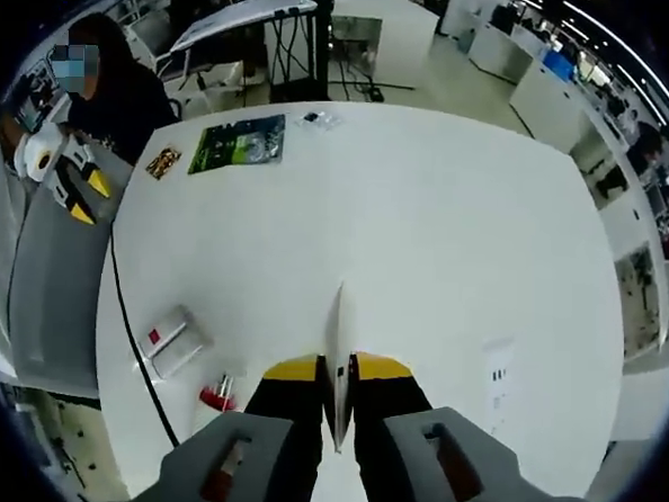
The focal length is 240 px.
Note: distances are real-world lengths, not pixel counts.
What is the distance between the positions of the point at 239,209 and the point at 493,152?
47.3 centimetres

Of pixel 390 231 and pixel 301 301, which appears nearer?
pixel 301 301

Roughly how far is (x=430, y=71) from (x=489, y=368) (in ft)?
8.808

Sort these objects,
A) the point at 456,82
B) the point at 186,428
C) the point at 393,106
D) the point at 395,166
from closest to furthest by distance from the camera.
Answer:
the point at 186,428
the point at 395,166
the point at 393,106
the point at 456,82

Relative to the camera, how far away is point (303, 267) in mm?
273

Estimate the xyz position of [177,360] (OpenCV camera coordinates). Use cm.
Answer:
(-17.3, 12.1, 20.0)

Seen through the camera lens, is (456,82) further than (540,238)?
Yes

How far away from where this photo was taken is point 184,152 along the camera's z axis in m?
0.335

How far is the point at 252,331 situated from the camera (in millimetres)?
244

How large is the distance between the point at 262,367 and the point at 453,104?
2.249 meters

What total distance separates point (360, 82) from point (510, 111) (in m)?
1.682

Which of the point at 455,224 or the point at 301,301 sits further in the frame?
the point at 455,224

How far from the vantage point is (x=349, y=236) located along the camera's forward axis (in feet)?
0.947

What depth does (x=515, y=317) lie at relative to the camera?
0.256 m

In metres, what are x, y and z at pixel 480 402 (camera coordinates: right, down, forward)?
(0.186, 0.194, 0.216)

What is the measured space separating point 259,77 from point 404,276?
2.084m

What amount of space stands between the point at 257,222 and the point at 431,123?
0.363 metres

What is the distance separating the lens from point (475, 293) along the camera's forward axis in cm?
26.9

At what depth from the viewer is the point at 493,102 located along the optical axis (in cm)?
170.7

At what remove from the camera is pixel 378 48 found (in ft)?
4.125

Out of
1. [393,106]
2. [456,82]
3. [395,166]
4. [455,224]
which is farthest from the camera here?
[456,82]

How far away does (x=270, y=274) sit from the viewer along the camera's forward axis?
0.268 meters

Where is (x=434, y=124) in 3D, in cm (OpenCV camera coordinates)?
(19.0, -24.3, 38.1)
